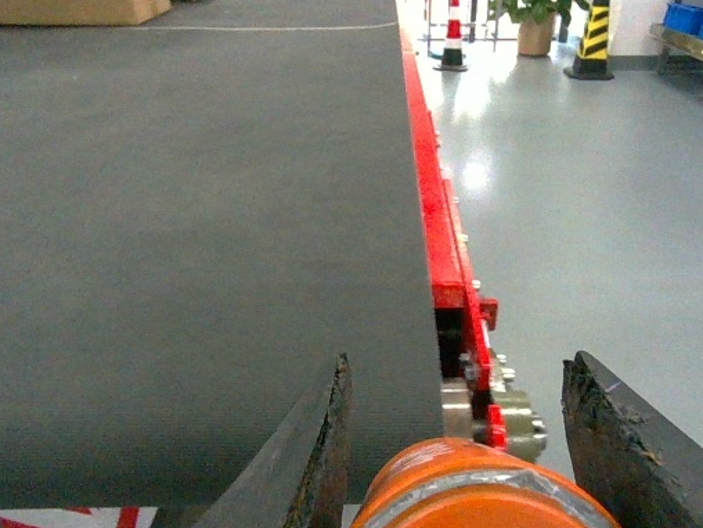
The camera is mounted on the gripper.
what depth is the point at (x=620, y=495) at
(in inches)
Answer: Approximately 2.8 in
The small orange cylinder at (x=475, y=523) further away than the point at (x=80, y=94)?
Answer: Nope
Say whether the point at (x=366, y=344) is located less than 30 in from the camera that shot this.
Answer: Yep
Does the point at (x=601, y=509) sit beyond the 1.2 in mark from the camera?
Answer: Yep
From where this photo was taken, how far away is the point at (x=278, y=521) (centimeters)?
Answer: Approximately 6.5 cm
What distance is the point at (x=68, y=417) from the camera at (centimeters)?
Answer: Approximately 39.2 cm
